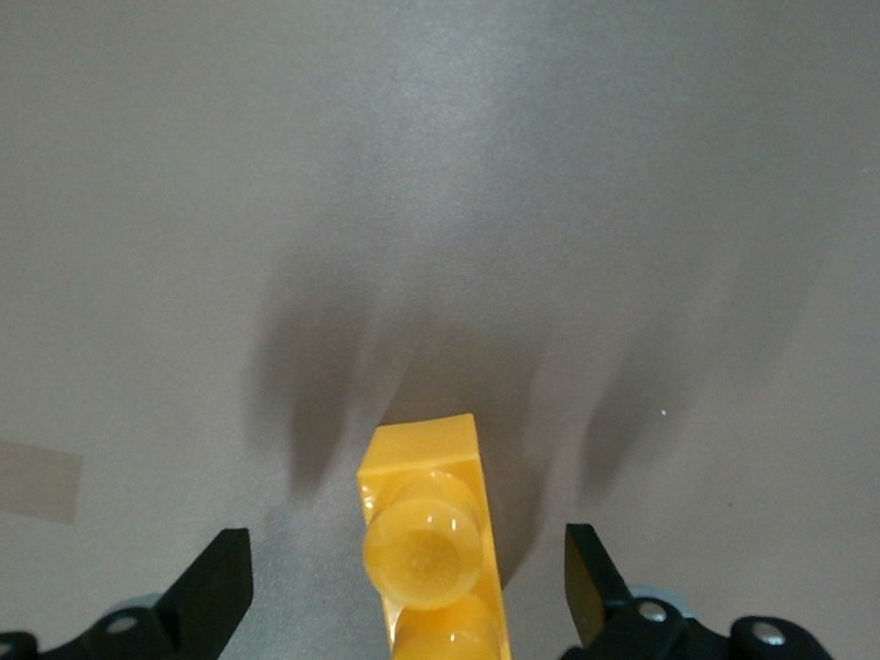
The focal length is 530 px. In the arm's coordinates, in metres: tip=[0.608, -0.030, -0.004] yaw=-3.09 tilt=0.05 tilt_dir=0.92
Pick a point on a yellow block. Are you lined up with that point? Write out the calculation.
Yellow block: pixel (429, 543)
Going straight down, the gripper lands at: (410, 537)
Offset right in the picture ≈ 0.009 m
Offset up in the picture ≈ 0.023 m
Picture right, in the arm's axes = (cos(yaw), sin(yaw)) = (cos(-3.09), sin(-3.09)) = (-0.999, -0.052)
Picture up, in the arm's axes = (-sin(yaw), cos(yaw)) = (0.052, -0.999)
Move = offset right × picture right + offset up × picture up = 0.009 × (-0.999, -0.052) + 0.023 × (0.052, -0.999) = (-0.008, -0.023) m
New position = tip + move = (0.608, -0.030) + (-0.008, -0.023) = (0.600, -0.053) m
Distance to move = √((-0.008)² + (-0.023)²) = 0.024 m
Lined up (within 0.02 m)? 0.024 ≥ 0.02, so no
